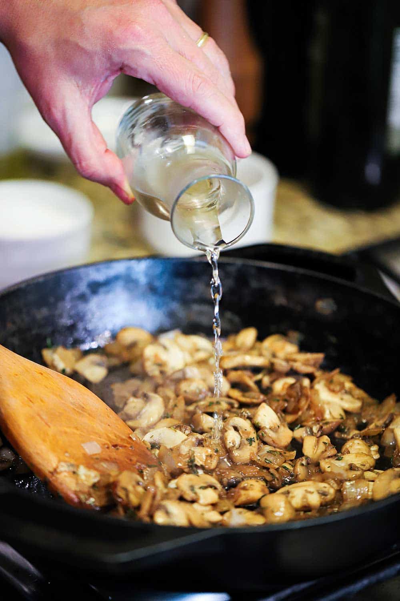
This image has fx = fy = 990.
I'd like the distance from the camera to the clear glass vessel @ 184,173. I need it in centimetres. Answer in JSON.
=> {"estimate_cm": 56.3}
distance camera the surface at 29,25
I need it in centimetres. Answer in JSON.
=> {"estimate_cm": 57.7}
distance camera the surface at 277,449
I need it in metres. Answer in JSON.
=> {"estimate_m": 0.601}
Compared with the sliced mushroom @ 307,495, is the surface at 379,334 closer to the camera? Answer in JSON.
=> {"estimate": false}
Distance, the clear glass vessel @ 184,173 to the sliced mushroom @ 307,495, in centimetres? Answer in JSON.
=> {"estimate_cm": 19.2}
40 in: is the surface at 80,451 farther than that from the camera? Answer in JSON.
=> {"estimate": false}
